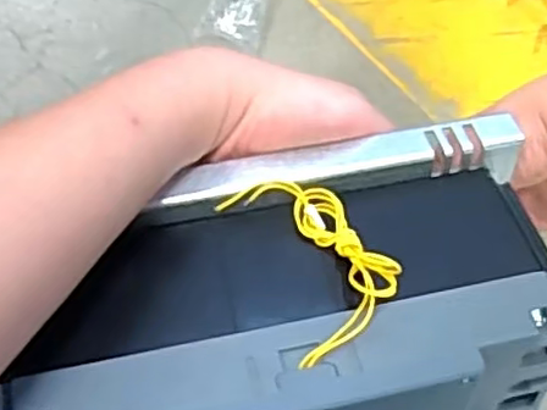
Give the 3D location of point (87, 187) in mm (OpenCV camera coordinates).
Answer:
(-72, -7, 294)

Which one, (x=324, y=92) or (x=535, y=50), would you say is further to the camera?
(x=535, y=50)

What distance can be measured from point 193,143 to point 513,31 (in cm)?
34.9

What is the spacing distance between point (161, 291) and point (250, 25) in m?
0.278

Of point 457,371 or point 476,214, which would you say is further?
point 476,214

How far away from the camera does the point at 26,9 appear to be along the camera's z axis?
547 mm

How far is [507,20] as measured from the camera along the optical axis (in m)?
0.598

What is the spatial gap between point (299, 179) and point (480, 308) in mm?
102

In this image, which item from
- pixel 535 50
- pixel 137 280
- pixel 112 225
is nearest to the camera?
pixel 112 225

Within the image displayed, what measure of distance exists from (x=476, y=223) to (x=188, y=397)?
6.47 inches

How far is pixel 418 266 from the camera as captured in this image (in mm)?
374

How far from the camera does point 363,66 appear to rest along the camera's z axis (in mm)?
579

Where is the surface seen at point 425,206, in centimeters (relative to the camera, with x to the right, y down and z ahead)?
(7.7, 0.1, 38.8)

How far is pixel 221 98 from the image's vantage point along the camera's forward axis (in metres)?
0.356

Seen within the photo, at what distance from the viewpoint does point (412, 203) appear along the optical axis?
1.278 feet

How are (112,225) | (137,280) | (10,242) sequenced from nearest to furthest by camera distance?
(10,242)
(112,225)
(137,280)

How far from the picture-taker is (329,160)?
1.230 ft

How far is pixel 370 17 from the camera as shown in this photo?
0.585 metres

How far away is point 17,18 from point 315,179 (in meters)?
0.297

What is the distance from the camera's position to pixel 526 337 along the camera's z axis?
0.334 meters

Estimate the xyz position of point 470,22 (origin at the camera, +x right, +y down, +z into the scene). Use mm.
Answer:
(154, -143, 596)

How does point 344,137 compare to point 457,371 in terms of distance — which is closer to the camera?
point 457,371

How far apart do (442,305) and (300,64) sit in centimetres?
28.8
